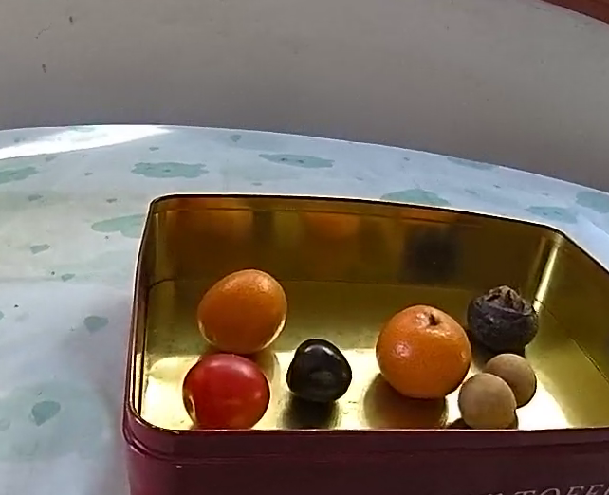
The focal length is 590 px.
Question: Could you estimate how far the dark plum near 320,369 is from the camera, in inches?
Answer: 9 in

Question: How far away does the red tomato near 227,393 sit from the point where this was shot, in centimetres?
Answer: 19 cm

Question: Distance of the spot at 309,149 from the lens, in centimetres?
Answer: 58 cm

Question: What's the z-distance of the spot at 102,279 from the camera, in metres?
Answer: 0.30 m

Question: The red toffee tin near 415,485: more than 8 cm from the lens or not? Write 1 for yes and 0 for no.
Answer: 1

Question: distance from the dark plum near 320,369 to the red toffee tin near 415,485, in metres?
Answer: 0.07 m

